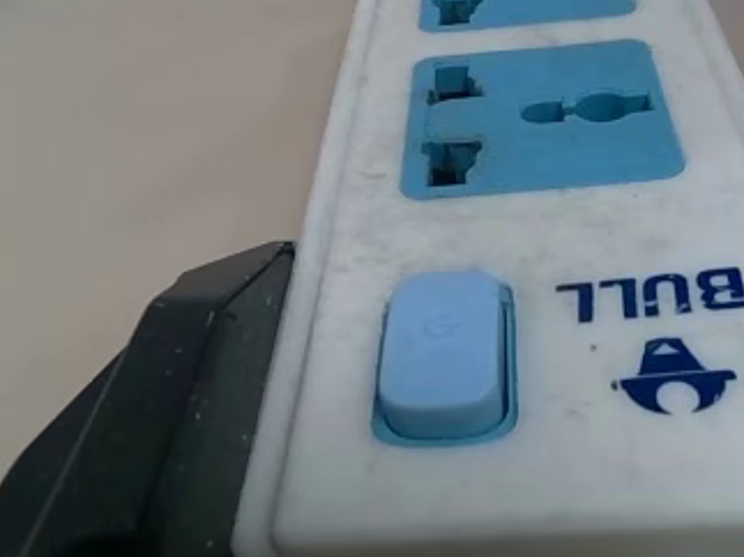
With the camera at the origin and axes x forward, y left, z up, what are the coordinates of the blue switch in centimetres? (7.4, 0.1, -1.6)
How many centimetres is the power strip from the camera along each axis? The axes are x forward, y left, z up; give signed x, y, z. (7.2, -0.9, -2.1)
